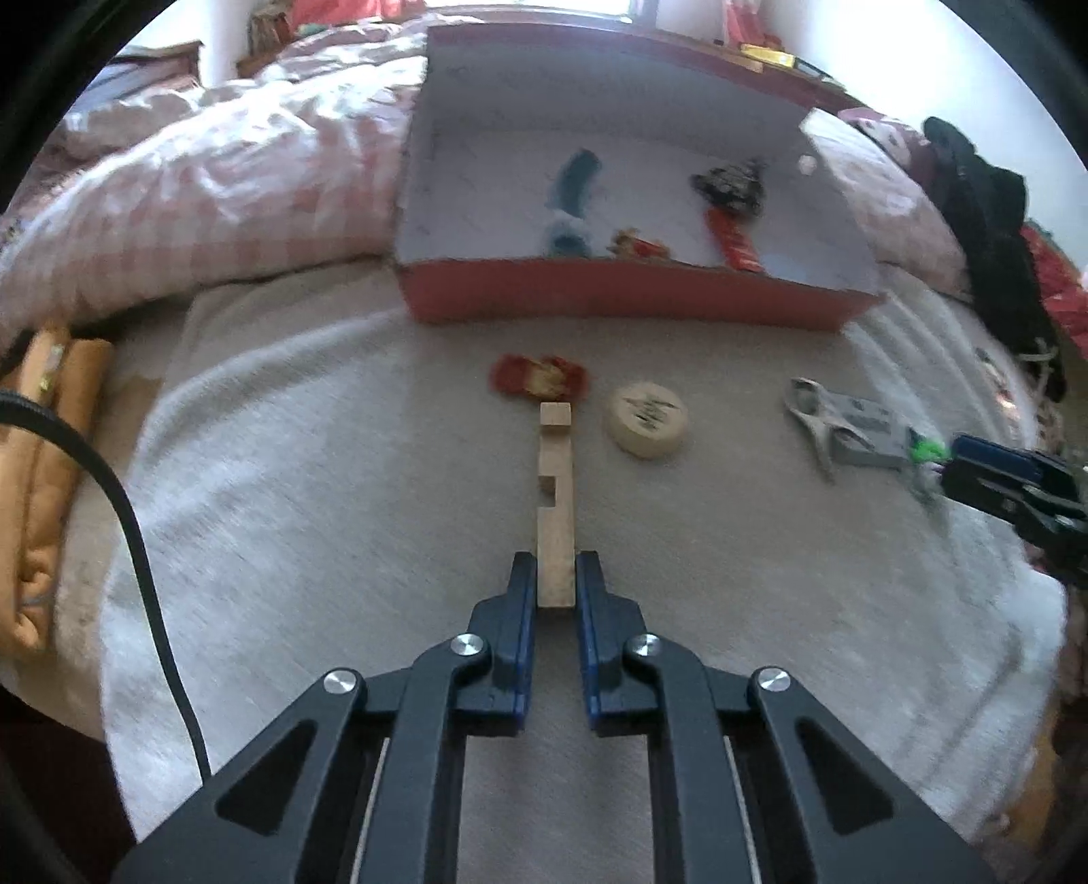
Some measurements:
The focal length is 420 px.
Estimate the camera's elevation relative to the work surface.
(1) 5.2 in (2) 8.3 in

(1) 5.2 in

